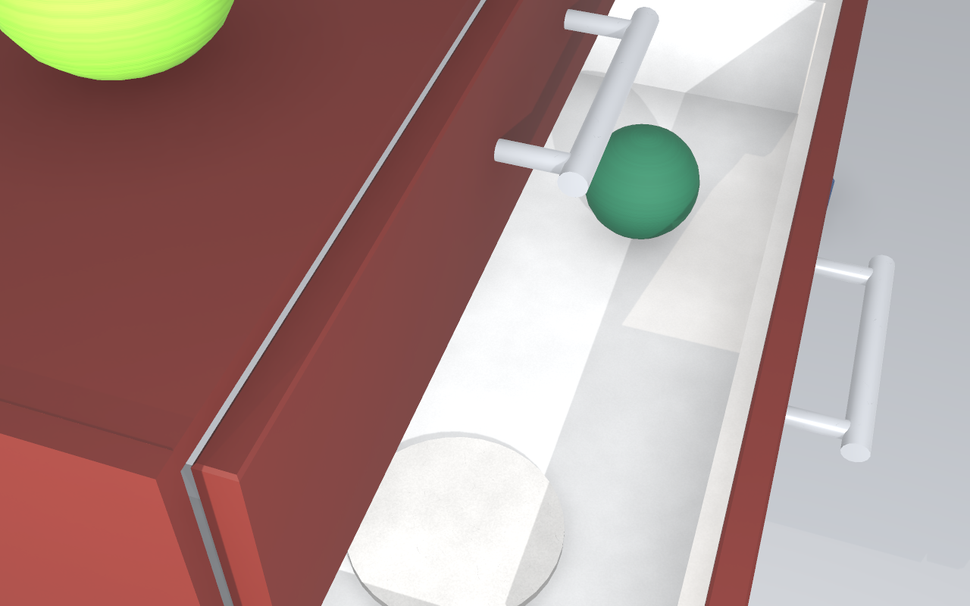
- how far away is point (702,158) from the camera in this shot
Report lengths in millimetres.
- 629 millimetres
- What depth would a depth sensor at the camera report for the coaster @ (459,528)? Report lengths in millimetres.
- 460 millimetres
- Find the distance between the ball @ (644,182) and the camera. Report lengths in millimetres.
- 543 millimetres
- Q: distance between the ball @ (644,182) and the coaster @ (459,528)? Report lengths in millimetres.
- 189 millimetres
- Determine whether point (497,250) or point (308,350) is closer to the camera.
- Point (308,350)
- How much is the distance from point (551,88) to point (301,529)? Report lengths in millimetres.
- 232 millimetres
